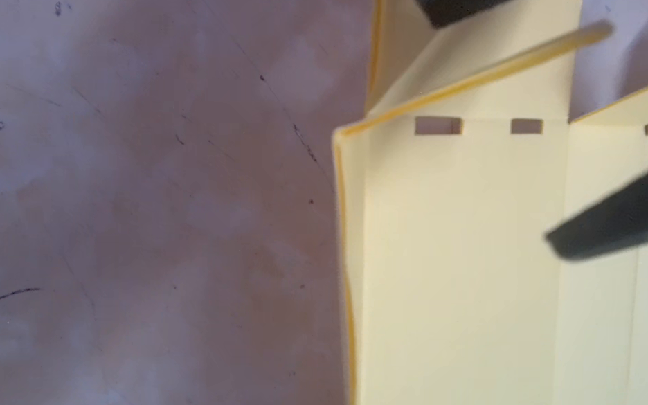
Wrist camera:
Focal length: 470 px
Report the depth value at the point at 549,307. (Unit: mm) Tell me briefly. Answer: Maybe 185 mm.
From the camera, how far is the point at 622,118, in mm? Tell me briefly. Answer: Its depth is about 181 mm.
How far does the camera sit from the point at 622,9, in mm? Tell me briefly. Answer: Close to 190 mm.
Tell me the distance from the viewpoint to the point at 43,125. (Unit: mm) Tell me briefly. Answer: 164 mm or so.
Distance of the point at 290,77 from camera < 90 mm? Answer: No
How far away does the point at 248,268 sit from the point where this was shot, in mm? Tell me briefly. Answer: I'd estimate 176 mm.
